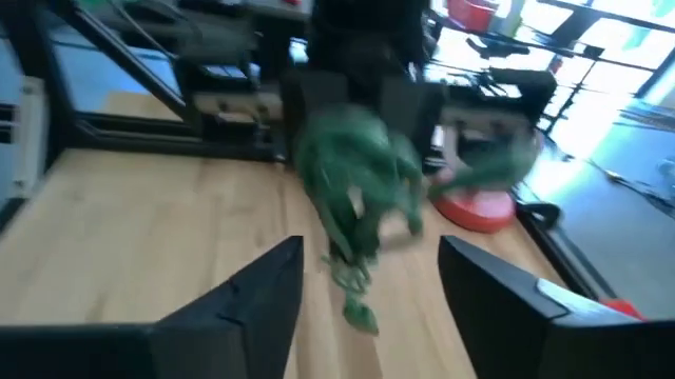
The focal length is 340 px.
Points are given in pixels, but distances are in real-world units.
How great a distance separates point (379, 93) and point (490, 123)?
0.207ft

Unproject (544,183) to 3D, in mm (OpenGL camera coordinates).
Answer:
(1500, 55, -2547)

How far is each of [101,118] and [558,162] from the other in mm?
3178

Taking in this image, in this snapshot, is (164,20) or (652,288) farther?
(652,288)

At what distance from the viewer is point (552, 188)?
250.1cm

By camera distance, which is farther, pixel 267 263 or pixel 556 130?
pixel 556 130

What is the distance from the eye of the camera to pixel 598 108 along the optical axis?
372.6 centimetres

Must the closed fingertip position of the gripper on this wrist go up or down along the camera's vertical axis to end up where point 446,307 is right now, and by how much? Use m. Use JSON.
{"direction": "down", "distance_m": 0.131}

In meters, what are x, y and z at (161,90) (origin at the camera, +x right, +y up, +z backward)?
(-0.254, 0.141, -0.471)

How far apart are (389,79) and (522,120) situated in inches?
2.94

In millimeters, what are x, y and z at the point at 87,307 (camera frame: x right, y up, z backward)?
(-259, -118, -339)

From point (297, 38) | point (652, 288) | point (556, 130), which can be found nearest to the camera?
point (297, 38)

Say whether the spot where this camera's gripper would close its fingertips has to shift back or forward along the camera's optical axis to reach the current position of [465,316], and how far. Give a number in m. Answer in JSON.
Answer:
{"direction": "back", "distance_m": 0.021}

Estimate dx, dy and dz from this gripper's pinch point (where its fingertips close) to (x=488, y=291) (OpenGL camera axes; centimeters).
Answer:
(2.2, -0.4, 3.3)

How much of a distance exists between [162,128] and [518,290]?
60.2cm

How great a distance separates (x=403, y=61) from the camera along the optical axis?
0.566ft

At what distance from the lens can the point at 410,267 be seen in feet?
1.549

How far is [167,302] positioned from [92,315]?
0.067 meters

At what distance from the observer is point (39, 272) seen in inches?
14.01

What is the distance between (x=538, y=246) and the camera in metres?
0.565

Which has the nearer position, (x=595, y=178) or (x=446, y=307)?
(x=446, y=307)

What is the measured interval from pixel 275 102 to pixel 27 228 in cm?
40.4

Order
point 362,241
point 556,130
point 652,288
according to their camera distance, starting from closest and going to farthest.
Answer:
point 362,241, point 652,288, point 556,130

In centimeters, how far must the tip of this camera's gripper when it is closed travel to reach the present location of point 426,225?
45.4

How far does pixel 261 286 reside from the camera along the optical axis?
7.0 centimetres

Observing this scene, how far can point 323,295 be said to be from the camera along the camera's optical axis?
41.1 cm

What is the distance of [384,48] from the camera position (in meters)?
0.164
